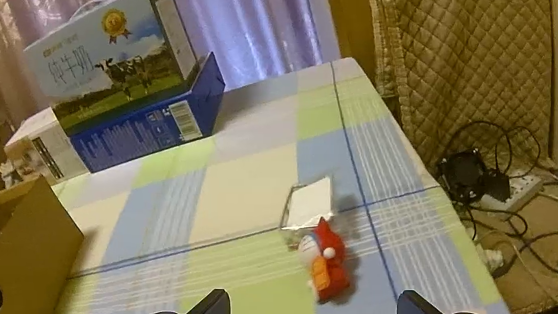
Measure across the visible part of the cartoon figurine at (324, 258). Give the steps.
Actual size ≈ 6.6 cm
Edge pixels: (313, 229), (338, 294)
Apparent size = √((338 − 313)² + (294 − 229)²) = 70 px
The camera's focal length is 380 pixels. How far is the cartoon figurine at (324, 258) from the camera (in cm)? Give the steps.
Depth = focal length × actual size ÷ apparent size = 380 × 6.6 ÷ 70 = 35.8 cm
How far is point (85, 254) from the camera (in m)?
0.498
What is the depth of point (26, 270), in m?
0.383
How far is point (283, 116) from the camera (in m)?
0.646
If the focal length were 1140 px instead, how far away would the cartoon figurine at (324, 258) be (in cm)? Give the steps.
Depth = focal length × actual size ÷ apparent size = 1140 × 6.6 ÷ 70 = 107.5 cm
